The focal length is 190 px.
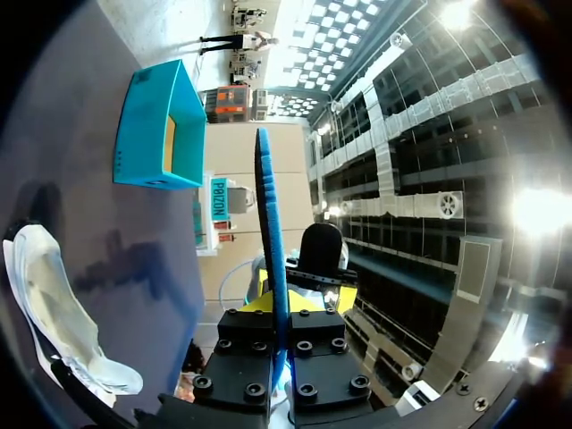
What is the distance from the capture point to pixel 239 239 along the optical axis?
2.159m

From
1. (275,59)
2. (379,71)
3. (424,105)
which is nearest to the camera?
(424,105)

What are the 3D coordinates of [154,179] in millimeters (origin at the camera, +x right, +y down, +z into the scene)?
(-290, -89, 343)

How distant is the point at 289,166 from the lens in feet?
8.101

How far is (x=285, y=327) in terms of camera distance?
0.279ft

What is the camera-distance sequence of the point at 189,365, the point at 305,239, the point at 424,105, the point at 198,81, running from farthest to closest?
the point at 198,81
the point at 424,105
the point at 189,365
the point at 305,239

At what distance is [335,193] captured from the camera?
6.499m

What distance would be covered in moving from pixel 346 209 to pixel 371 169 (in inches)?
63.75

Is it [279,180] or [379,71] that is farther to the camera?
[379,71]

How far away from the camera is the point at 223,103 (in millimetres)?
3419

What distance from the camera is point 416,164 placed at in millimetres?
3407

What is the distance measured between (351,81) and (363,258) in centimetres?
577.6

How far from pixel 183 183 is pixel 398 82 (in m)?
5.310

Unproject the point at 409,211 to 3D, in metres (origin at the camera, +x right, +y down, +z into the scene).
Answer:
(2.858, -0.174, 3.624)

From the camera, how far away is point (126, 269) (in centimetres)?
31.9

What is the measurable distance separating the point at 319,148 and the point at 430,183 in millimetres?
4834

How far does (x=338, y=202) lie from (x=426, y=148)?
3624 millimetres

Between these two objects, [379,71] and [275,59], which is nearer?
[379,71]

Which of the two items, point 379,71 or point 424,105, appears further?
point 379,71

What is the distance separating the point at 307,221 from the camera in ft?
7.885

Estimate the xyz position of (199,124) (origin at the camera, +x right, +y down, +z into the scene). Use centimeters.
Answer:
(-33.4, -37.3, 62.8)

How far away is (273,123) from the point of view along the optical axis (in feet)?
8.153

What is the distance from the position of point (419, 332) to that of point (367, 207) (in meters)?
3.692
